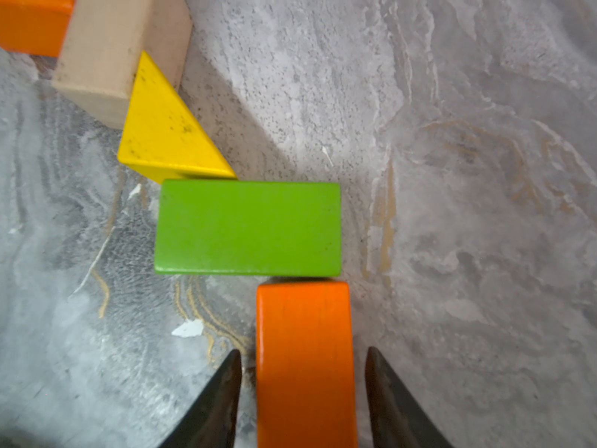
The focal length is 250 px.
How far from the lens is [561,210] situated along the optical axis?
0.11 m

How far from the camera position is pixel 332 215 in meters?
0.08

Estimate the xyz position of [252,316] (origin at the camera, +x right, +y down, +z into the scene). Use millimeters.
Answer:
(-19, 36, 107)

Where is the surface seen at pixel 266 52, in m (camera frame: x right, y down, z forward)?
(-0.016, -0.080, 0.125)

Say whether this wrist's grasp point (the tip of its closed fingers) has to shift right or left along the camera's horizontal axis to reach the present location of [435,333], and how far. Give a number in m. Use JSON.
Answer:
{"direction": "right", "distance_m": 0.055}

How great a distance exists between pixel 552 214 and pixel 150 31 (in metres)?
0.19

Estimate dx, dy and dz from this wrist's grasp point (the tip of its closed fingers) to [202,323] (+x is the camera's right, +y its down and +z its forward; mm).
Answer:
(-44, -11, 11)

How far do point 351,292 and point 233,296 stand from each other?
51mm

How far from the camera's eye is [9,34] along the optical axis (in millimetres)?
114

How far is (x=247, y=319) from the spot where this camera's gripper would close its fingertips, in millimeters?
30

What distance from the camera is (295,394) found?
77mm

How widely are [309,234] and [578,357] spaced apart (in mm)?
126

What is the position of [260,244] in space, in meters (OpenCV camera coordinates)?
(-0.012, 0.006, 0.082)

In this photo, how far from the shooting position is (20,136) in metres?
0.12

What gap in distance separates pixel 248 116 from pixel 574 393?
179 millimetres

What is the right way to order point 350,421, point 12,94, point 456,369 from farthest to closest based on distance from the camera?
point 12,94 > point 456,369 > point 350,421

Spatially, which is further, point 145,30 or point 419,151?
point 419,151

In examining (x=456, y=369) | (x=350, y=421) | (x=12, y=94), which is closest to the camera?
(x=350, y=421)

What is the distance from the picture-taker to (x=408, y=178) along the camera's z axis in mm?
115

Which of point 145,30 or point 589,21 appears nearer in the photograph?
point 145,30

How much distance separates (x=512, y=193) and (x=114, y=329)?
0.604 feet

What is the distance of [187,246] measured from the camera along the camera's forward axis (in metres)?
0.08

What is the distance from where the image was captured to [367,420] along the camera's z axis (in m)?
0.10

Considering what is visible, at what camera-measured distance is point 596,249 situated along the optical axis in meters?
0.11

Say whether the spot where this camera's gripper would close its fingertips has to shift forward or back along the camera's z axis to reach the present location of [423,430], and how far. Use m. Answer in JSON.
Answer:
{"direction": "back", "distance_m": 0.037}

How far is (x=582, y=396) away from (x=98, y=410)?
0.20 metres

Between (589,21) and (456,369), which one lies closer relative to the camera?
(456,369)
